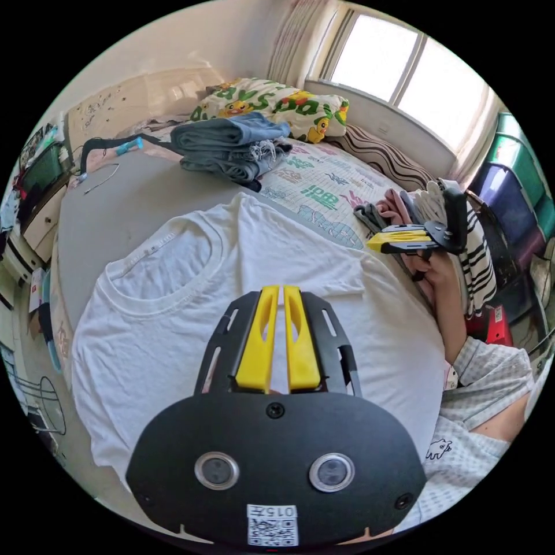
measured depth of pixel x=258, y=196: 0.320m
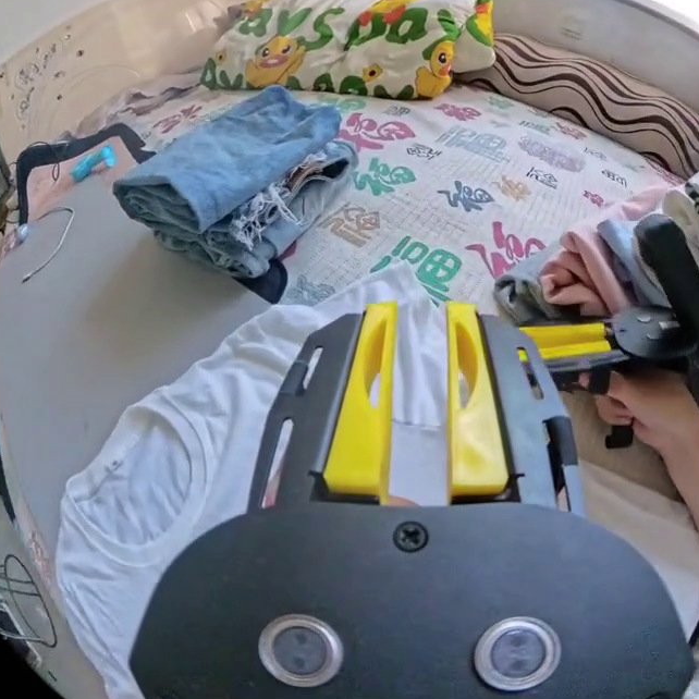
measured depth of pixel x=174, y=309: 0.353m
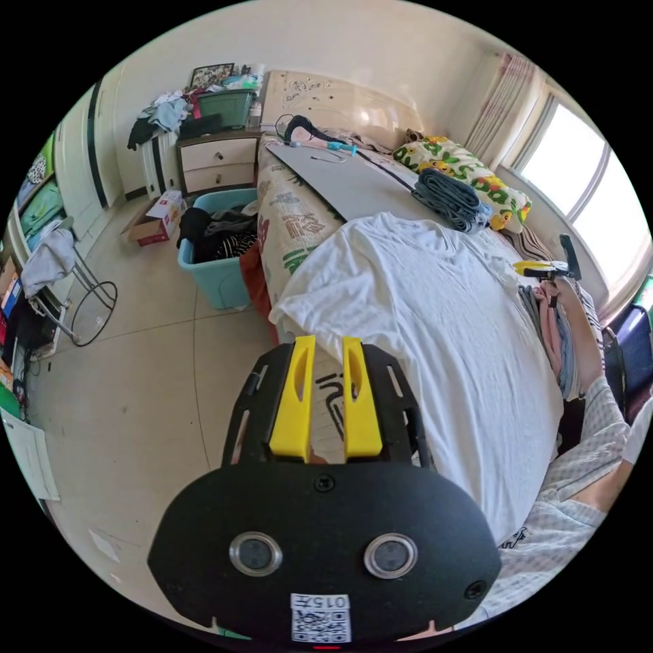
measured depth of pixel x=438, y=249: 0.349m
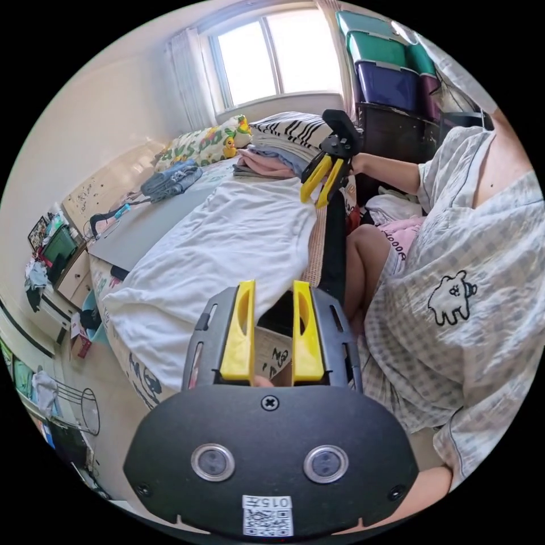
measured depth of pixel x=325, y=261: 0.243m
